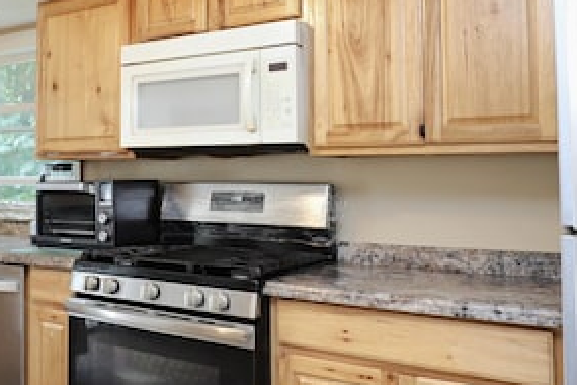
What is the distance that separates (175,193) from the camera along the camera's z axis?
2.92m

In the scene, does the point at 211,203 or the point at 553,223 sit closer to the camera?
the point at 553,223

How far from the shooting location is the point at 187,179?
2.99 meters

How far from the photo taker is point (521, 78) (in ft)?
6.89

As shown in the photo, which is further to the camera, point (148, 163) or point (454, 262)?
point (148, 163)

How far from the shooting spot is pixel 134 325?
7.37 feet

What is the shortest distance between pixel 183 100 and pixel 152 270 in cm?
69

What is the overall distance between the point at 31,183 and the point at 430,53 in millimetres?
2347

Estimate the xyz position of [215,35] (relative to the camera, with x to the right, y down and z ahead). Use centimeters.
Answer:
(-27, -58, 246)

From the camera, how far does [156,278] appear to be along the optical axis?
2.22m

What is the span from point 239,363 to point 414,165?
97 centimetres

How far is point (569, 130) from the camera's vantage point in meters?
1.57

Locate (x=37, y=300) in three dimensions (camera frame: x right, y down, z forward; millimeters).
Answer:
(-994, 435, 2569)

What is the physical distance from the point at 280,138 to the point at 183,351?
78 cm

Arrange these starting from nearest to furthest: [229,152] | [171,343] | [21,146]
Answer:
[171,343] → [229,152] → [21,146]

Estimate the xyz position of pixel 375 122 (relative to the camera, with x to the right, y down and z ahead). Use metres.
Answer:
(0.27, -0.24, 2.30)

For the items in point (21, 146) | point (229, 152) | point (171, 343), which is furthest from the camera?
point (21, 146)

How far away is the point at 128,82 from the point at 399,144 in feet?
3.62

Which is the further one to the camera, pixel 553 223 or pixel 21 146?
pixel 21 146

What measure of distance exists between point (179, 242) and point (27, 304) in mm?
693

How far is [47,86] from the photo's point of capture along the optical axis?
2.98 m

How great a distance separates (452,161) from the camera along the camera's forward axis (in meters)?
2.49

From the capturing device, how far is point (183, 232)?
115 inches
